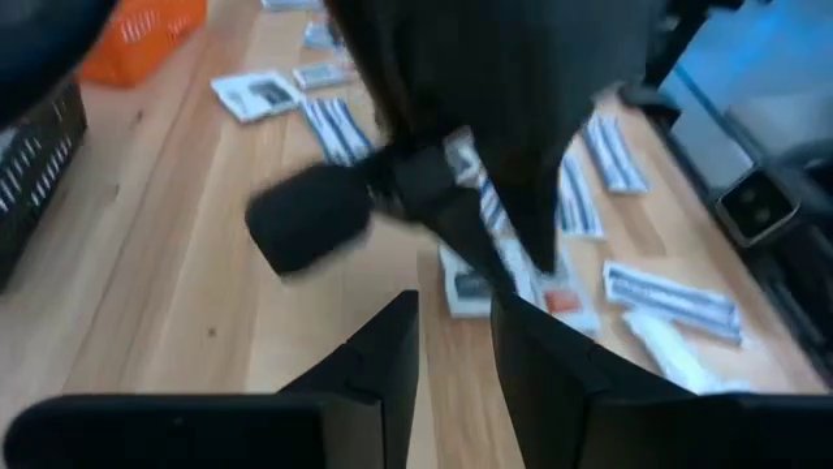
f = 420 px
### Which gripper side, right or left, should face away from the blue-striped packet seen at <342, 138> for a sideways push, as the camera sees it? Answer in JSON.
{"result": "right"}

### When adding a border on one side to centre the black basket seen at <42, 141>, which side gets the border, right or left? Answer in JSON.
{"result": "left"}

